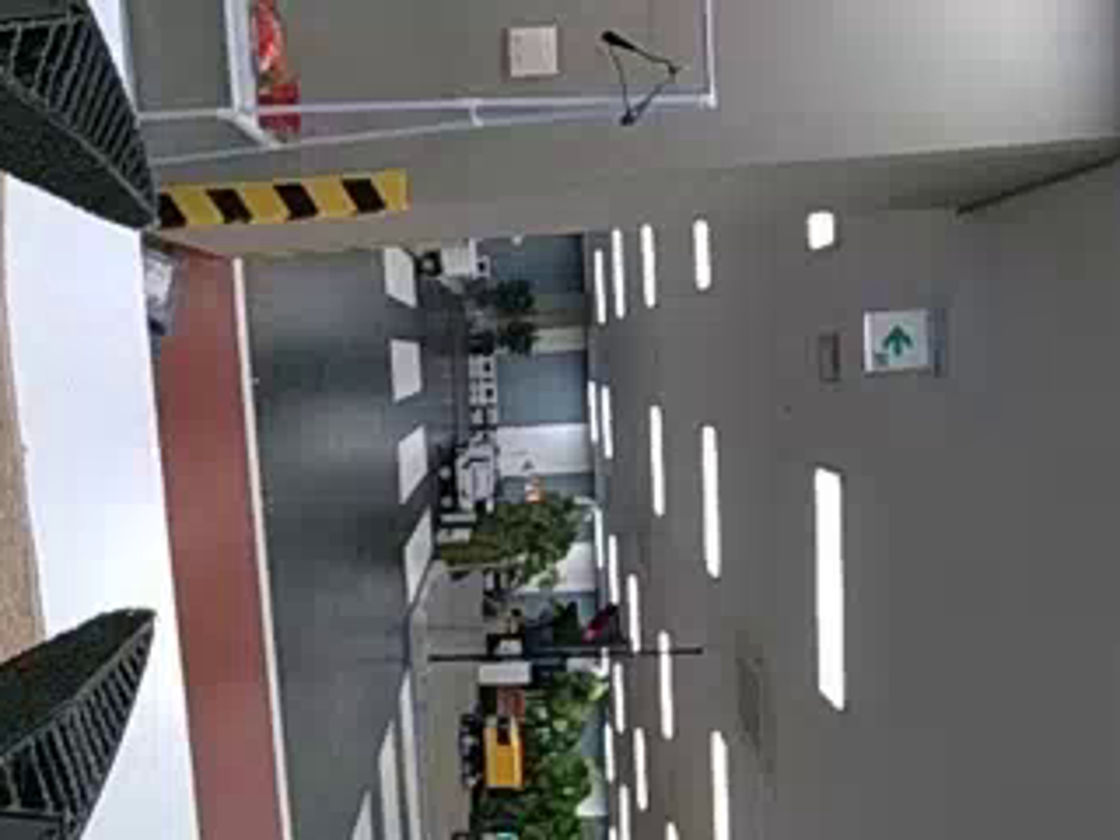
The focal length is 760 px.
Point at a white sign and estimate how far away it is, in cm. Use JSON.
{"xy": [894, 330], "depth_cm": 286.9}
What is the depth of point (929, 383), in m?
2.997
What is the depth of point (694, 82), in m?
1.949
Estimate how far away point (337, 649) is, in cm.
427.8
